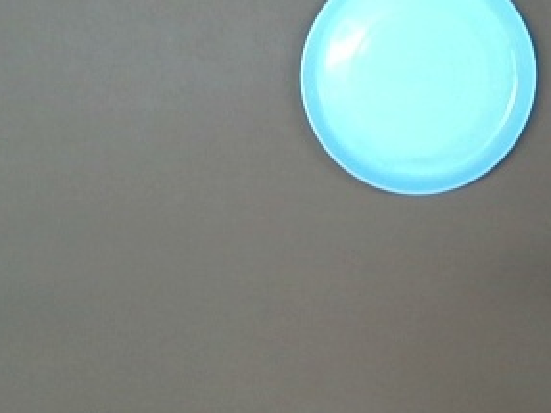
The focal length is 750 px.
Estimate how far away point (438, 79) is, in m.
0.60
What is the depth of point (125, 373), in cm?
65.9
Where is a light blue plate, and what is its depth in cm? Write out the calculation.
Location: (417, 75)
Opposite edges: (302, 75), (534, 75)
Size in pixels = 534 - 302 = 232 px
True size ~ 18.4 cm
Depth = focal length * true size / size in pixels = 750 * 18.4 / 232 = 59.5 cm
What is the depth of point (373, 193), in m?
0.62
